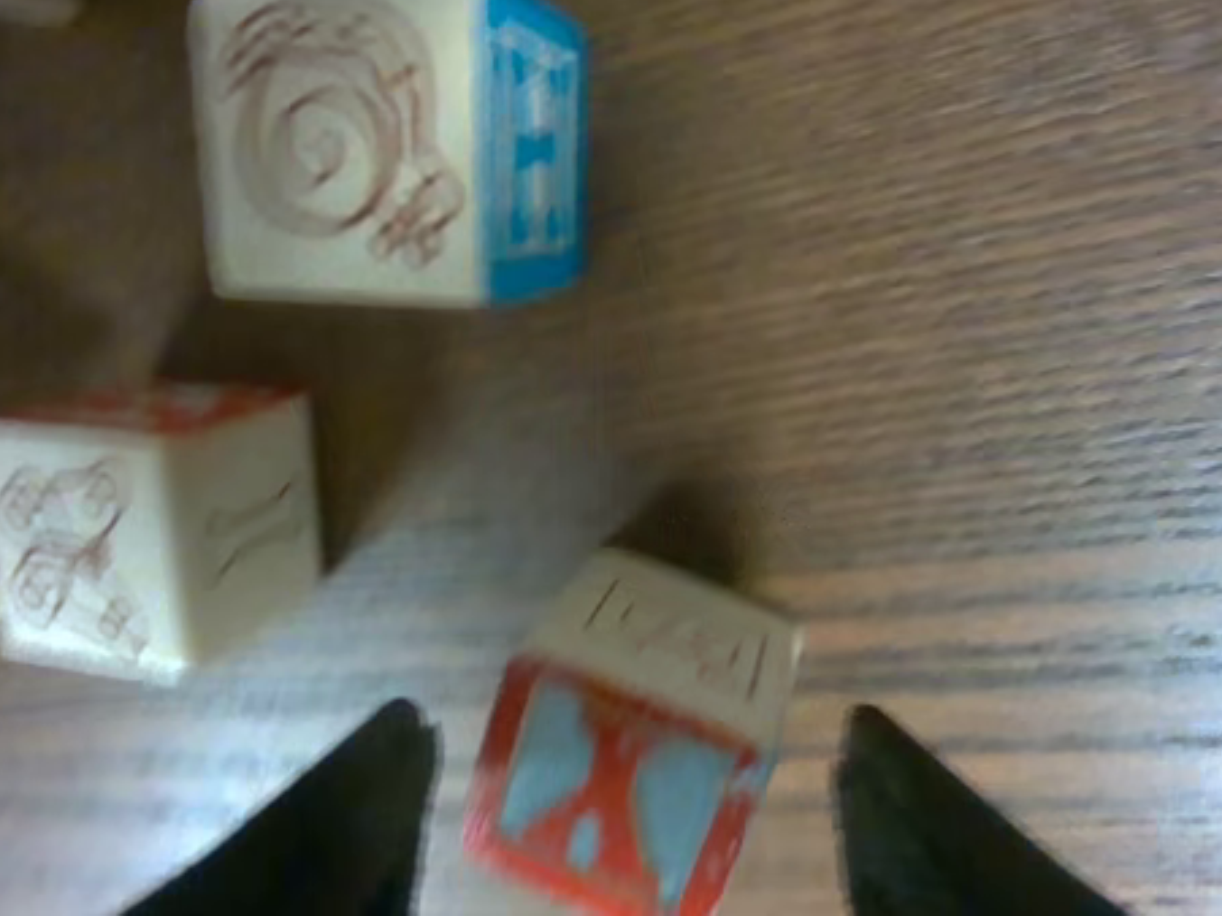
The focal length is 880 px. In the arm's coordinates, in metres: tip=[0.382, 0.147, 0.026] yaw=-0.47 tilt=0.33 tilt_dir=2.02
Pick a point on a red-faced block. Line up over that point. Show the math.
Red-faced block: pixel (624, 754)
Spot straight below the gripper: (635, 731)
Error right in the picture ~ -0.001 m
Error up in the picture ~ -0.003 m
Picture right, in the arm's axes = (cos(yaw), sin(yaw)) = (cos(-0.47), sin(-0.47)) = (0.892, -0.453)
Picture up, in the arm's axes = (-sin(yaw), cos(yaw)) = (0.453, 0.892)
Move = error right * picture right + error up * picture up = -0.001 * (0.892, -0.453) + (-0.003) * (0.453, 0.892) = (-0.002, -0.002) m
Goal = tip + move = (0.382, 0.147) + (-0.002, -0.002) = (0.380, 0.145) m
Distance to move = sqrt((-0.002)**2 + (-0.002)**2) = 0.003 m
Already lined up (within 0.02 m)? 0.003 < 0.02, so yes
